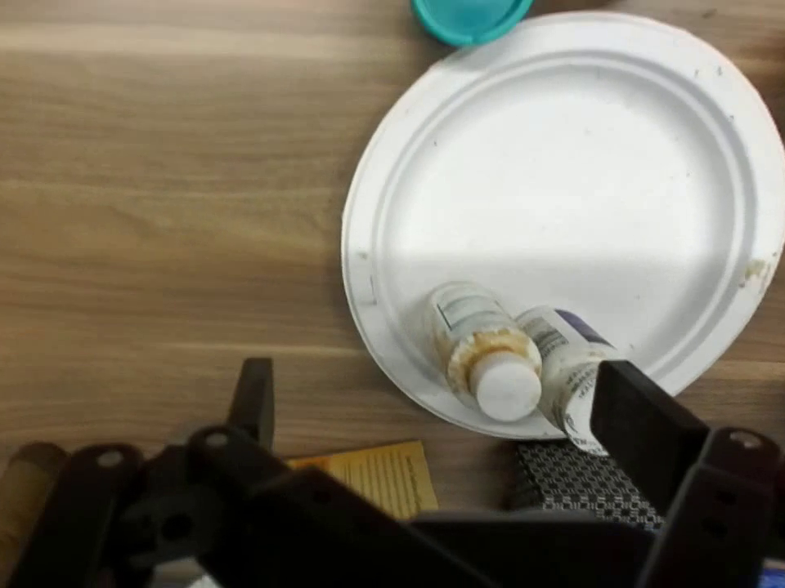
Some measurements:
**Suppose the image were accidentally flipped top-to-bottom. On which side of centre would the plate at (571, 176) then be, right or left?
(A) right
(B) left**
(A) right

**If detections are sorted by top-left-origin y in ascending order, which comes first, the teal-lidded jar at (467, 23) or the white cap at (503, 378)?
(A) the white cap
(B) the teal-lidded jar**
(B) the teal-lidded jar

